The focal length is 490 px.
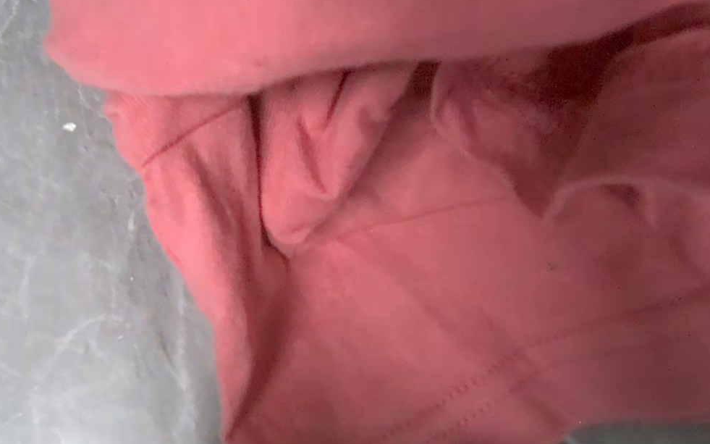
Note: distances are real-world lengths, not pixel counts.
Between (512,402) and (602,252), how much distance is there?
0.132 feet

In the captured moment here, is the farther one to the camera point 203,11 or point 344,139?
point 344,139

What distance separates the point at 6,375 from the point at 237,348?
70 mm

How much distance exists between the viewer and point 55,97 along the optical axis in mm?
138

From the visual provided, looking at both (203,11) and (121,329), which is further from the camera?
(121,329)

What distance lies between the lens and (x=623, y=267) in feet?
0.431

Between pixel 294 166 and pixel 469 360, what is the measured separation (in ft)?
0.209

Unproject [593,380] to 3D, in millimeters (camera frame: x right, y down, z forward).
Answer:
(55, 36, 130)

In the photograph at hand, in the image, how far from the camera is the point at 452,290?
0.434 feet

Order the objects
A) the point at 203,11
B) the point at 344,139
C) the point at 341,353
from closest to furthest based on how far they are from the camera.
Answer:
the point at 203,11 → the point at 344,139 → the point at 341,353

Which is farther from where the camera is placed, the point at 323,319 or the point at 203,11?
the point at 323,319

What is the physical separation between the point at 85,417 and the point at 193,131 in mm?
79

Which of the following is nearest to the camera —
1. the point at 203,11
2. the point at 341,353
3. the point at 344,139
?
the point at 203,11

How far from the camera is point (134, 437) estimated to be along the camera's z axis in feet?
0.382

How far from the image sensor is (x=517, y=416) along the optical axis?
0.419ft

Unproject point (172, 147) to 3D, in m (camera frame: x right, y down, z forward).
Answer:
(-0.037, -0.014, 0.095)

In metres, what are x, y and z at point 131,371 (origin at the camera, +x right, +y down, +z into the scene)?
(-0.060, 0.038, 0.121)

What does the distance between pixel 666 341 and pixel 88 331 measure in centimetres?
14.3

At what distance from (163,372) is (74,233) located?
4.7cm

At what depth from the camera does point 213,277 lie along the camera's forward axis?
0.104m

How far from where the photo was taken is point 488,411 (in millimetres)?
127

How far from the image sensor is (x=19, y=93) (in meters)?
0.137

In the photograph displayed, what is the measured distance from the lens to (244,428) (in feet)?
0.368
